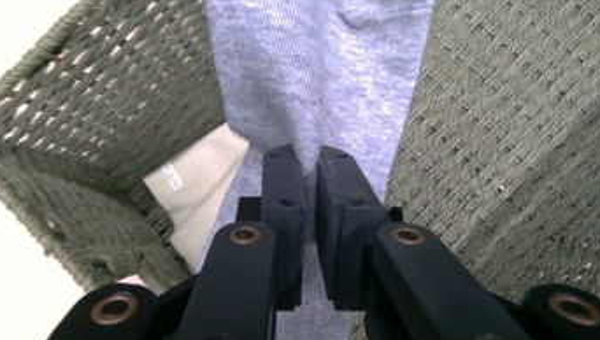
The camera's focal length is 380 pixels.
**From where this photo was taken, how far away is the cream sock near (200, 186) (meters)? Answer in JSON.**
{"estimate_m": 0.24}

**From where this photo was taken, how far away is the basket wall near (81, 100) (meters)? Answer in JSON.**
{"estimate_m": 0.20}

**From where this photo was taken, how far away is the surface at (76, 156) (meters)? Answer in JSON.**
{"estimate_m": 0.23}

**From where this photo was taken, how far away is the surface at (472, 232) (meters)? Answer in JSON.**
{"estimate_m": 0.25}

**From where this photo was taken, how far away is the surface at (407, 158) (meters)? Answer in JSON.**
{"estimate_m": 0.26}

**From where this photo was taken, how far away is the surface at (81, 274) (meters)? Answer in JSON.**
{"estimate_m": 0.15}

